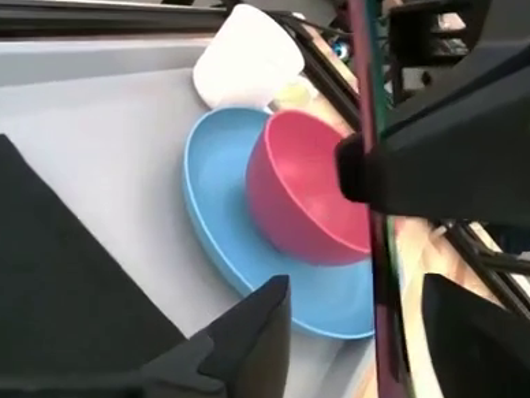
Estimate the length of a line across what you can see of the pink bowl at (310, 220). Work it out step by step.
Physical span: about 13.2 cm
Edges: (274, 115), (327, 264)
Span in pixels = sqrt((327 - 274)^2 + (264 - 115)^2) = 158 px
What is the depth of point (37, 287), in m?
0.237
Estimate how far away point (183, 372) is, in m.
0.061
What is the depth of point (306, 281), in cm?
40.3
